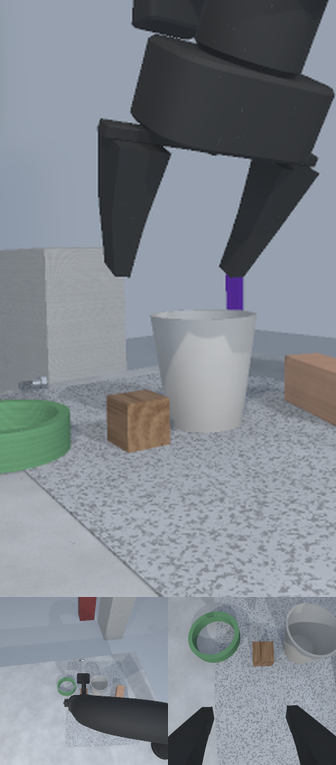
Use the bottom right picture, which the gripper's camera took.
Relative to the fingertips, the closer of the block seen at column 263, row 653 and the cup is the block.
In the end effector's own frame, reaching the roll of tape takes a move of eighty-three millimetres left, seventy-five millimetres up and one hundred seventy-five millimetres forward.
